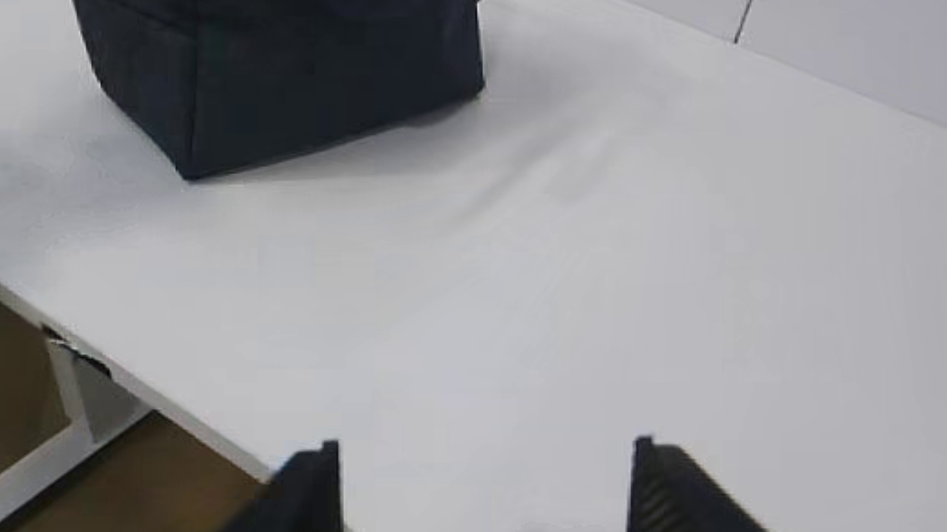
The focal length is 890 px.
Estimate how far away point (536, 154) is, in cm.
60.7
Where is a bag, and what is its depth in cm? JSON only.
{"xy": [255, 37], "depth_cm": 49.1}
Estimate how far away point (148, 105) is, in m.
0.53
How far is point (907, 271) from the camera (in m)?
0.56
